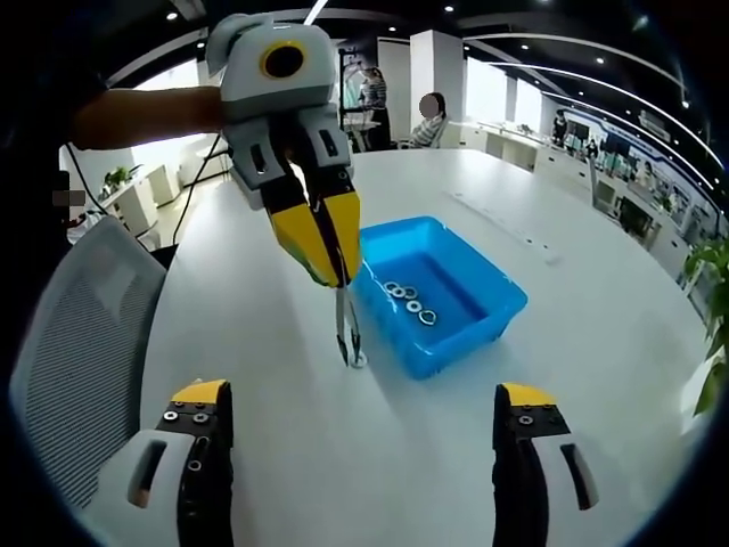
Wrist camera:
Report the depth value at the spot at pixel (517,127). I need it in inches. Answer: 141.9 inches
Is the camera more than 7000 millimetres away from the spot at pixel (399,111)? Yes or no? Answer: No
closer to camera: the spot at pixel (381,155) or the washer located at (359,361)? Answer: The washer located at (359,361)
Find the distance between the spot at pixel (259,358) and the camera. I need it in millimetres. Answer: 201 millimetres
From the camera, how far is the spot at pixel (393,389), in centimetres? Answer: 18.1 centimetres
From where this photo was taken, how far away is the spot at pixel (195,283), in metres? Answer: 0.283 metres
